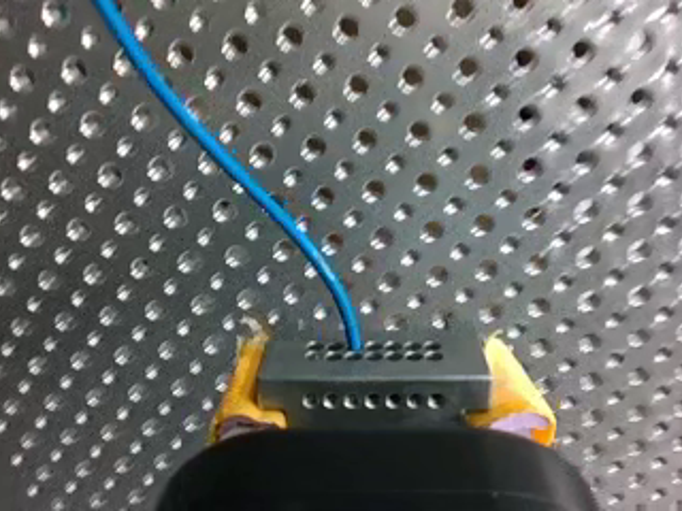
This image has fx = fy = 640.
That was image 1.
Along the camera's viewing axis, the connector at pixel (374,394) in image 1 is 0.12 m out.
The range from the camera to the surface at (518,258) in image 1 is 0.26 m.
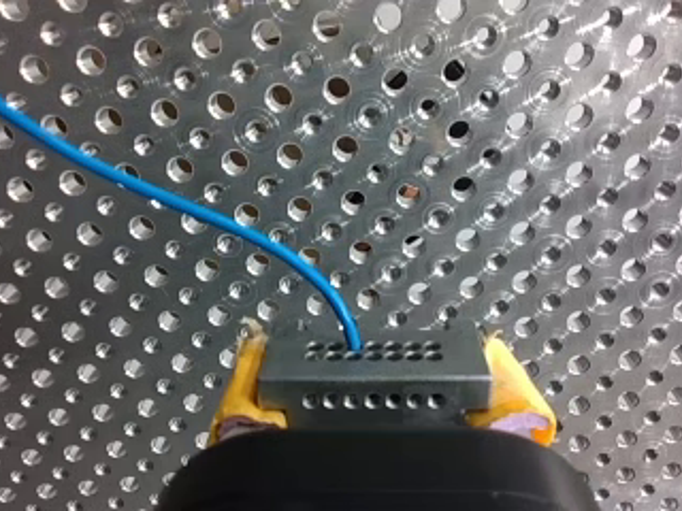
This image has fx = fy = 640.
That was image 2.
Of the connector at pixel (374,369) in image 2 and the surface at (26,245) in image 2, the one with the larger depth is the surface at (26,245) in image 2.
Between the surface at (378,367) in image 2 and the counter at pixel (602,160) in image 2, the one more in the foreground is the surface at (378,367) in image 2.
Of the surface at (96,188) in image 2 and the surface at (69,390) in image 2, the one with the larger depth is the surface at (69,390) in image 2.
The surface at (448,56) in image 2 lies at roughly 0.21 m from the camera.
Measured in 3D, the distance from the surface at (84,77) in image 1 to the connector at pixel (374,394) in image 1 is 0.19 m.
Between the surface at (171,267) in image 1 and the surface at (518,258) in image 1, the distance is 0.14 m.
